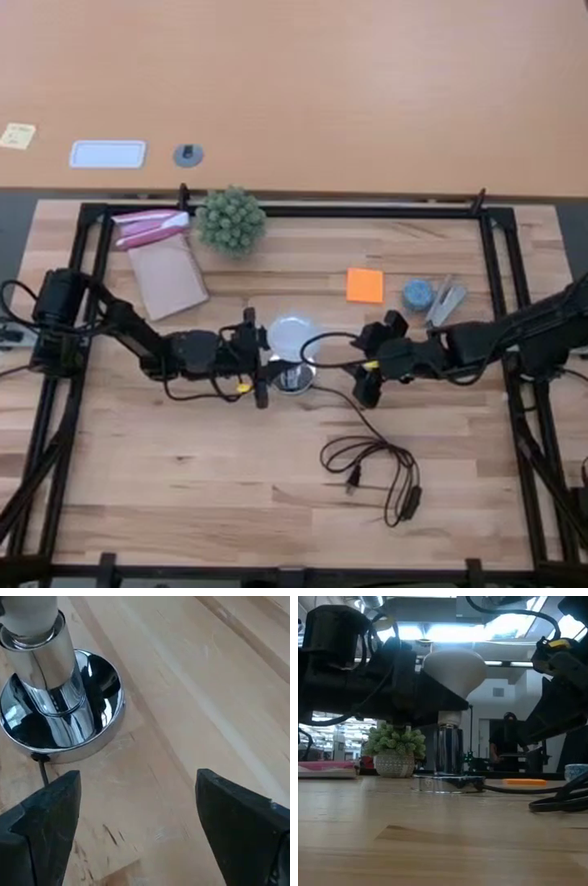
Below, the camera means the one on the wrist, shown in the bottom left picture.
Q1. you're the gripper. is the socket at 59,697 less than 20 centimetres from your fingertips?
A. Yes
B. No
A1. A.

